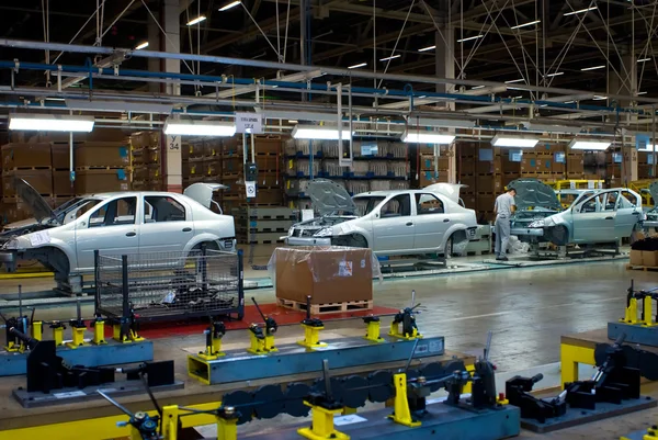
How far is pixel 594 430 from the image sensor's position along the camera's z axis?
3.42 m

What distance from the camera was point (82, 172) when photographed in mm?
16578

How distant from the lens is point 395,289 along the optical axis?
43.8ft

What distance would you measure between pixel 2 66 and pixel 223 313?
19.7ft

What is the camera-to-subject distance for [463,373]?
347cm

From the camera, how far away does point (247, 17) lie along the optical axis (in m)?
22.4

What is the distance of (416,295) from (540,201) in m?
7.86

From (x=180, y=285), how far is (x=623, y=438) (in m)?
5.97

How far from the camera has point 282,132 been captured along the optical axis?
806 inches

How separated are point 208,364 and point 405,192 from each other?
1050 centimetres

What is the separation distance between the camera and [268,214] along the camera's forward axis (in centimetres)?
2144

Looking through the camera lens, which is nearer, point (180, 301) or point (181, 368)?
point (181, 368)

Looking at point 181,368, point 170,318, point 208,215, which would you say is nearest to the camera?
point 181,368

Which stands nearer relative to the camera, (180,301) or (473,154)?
(180,301)

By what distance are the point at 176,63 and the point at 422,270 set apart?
22.7 ft

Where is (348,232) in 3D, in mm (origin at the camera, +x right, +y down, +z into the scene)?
(352, 221, 14578)

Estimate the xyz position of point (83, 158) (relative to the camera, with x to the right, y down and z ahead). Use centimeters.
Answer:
(-510, -128, 1653)

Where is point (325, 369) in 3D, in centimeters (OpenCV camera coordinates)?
(-2, 59, 315)

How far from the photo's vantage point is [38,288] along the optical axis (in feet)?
44.7

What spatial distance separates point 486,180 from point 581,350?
19.2 meters

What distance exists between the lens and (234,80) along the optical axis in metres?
13.6

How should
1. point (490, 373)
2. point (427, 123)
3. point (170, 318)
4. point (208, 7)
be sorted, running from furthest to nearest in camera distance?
point (208, 7) → point (427, 123) → point (170, 318) → point (490, 373)

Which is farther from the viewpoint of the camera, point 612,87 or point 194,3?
point 612,87
